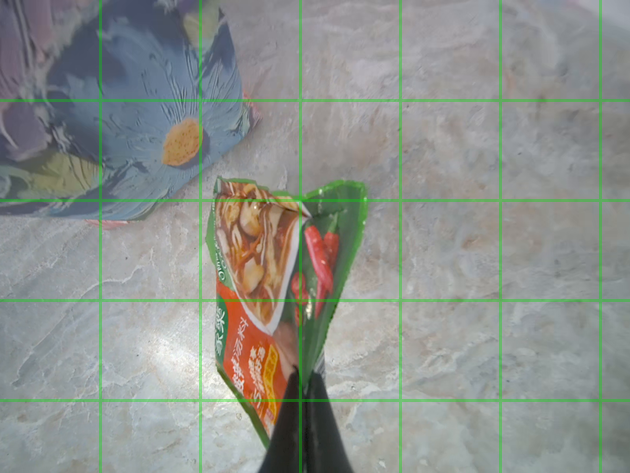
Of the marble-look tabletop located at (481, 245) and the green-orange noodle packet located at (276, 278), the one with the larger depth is the marble-look tabletop.
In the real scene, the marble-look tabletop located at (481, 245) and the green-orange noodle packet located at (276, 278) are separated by 27.5 cm, point to point.
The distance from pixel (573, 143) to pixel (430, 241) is 19.9 cm.
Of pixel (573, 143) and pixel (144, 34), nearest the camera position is pixel (144, 34).
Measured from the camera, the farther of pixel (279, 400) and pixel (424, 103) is pixel (424, 103).
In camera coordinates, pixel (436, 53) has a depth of 31.5 cm.
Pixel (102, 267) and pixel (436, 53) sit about 43.8 cm from each other.
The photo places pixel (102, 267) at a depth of 27.5 cm.
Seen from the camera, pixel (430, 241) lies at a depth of 29.5 cm.
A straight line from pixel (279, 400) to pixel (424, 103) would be 32.0 cm long.
